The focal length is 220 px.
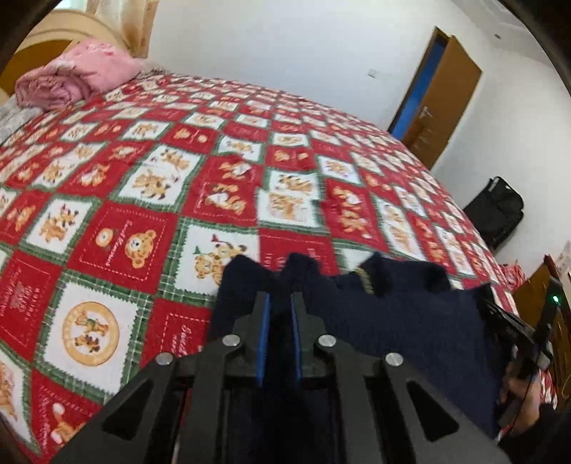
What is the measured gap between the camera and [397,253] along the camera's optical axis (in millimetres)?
275

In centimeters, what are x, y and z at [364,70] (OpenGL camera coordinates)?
(83.8, 168.9, -150.8)

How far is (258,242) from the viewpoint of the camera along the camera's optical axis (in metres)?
0.221

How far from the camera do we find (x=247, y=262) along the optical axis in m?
0.154

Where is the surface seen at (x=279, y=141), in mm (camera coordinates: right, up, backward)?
(1, 214, -425)

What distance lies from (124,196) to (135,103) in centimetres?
45.5

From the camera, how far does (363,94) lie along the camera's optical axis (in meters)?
1.700

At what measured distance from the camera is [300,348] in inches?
2.80

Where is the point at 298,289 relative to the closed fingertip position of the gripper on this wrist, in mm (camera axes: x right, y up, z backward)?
(13, 5, -10)

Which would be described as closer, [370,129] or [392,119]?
[370,129]

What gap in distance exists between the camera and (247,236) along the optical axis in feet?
0.732

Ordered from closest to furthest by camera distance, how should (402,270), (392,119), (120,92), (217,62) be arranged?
1. (402,270)
2. (120,92)
3. (217,62)
4. (392,119)

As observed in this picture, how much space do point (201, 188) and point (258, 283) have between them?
0.166 metres

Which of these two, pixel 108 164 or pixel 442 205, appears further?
pixel 442 205

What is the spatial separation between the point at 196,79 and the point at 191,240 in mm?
1118

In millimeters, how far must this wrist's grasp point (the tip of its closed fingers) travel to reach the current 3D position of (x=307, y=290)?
23

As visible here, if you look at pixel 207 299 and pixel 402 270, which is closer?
pixel 207 299

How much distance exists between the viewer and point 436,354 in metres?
0.130

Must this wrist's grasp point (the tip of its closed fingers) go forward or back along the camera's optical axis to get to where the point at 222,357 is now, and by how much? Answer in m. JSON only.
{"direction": "back", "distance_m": 0.067}

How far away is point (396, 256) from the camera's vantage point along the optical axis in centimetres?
26.9

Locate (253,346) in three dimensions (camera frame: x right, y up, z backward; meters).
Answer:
(-0.009, -0.037, -0.073)

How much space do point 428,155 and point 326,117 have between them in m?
1.847

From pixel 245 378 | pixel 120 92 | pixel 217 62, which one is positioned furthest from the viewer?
pixel 217 62

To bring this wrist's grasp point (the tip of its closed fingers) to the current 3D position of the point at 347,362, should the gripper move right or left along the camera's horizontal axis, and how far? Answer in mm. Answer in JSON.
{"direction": "right", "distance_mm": 22}

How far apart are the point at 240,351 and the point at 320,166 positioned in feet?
1.227

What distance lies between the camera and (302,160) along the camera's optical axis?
14.91 inches

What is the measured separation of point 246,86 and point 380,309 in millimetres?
1148
